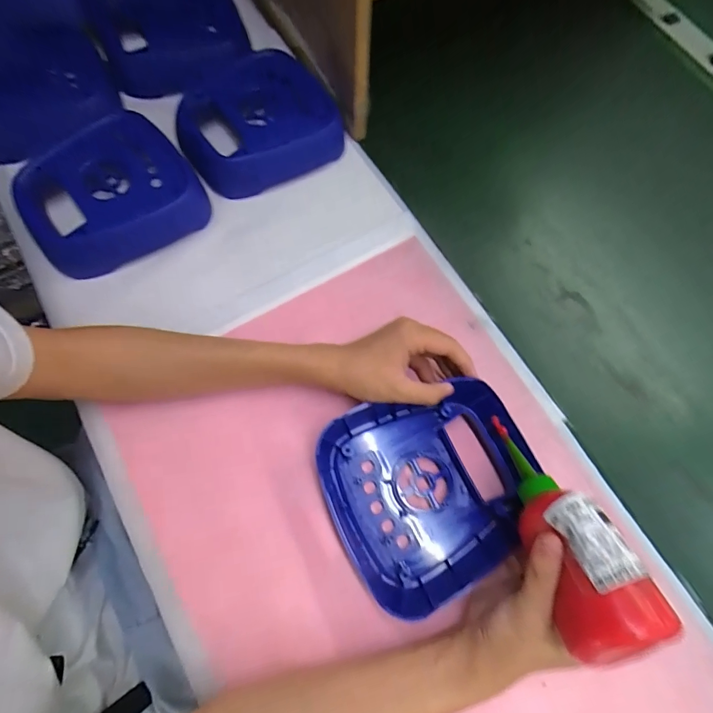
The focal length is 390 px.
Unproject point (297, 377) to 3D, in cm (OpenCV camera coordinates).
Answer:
(-5.3, 1.9, 35.1)

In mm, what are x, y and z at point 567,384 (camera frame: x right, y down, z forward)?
(247, 33, 455)

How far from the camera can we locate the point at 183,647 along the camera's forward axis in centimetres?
32.7

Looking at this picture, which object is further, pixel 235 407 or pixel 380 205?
pixel 380 205

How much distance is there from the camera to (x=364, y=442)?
1.209 ft

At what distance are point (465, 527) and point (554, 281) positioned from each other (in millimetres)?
293

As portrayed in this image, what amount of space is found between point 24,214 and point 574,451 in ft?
1.98

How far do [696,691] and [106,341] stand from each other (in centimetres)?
57.5

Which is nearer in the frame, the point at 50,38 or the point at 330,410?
the point at 330,410

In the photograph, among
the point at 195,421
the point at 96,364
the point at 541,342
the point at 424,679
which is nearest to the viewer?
the point at 424,679

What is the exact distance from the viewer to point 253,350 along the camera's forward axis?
341 mm

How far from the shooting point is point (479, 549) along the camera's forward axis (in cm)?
34.4

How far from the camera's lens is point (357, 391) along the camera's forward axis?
0.34 metres

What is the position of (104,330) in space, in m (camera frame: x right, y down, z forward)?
(-0.217, -0.023, 0.334)

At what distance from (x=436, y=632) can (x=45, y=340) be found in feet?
1.30

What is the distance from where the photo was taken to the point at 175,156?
409 millimetres

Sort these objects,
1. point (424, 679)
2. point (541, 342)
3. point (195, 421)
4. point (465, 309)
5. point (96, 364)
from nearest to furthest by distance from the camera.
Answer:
point (424, 679)
point (96, 364)
point (195, 421)
point (465, 309)
point (541, 342)

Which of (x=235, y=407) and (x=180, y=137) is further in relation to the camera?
(x=180, y=137)

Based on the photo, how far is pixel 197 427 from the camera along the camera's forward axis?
0.37 meters

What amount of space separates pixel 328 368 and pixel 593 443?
33.1 centimetres

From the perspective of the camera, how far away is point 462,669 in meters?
0.28

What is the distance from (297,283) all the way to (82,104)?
13.21 inches

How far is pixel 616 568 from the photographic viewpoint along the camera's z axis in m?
0.23
